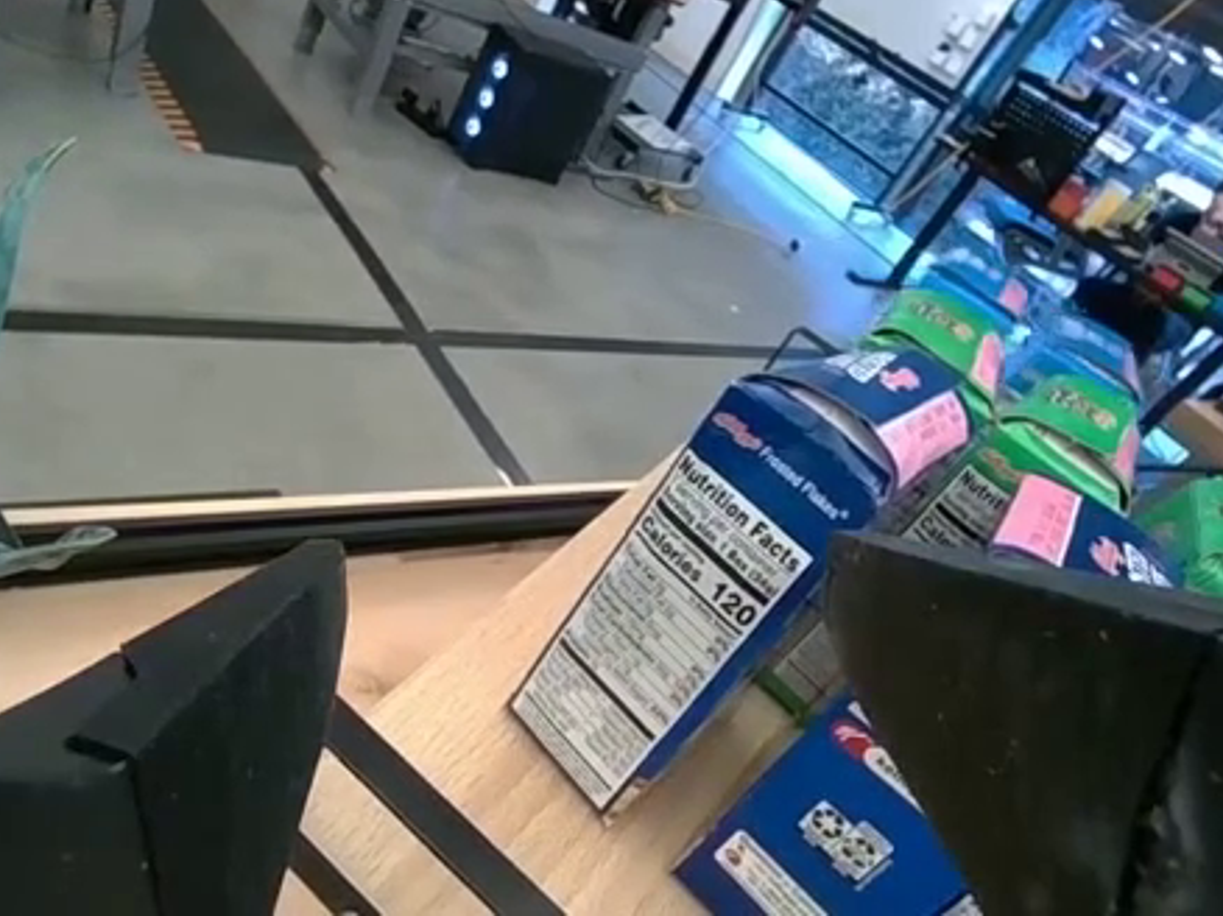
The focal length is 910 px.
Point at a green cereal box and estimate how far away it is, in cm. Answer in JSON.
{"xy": [928, 319], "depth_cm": 26.9}
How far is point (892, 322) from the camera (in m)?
0.268
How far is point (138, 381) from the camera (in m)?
1.497
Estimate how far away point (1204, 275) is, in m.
2.672
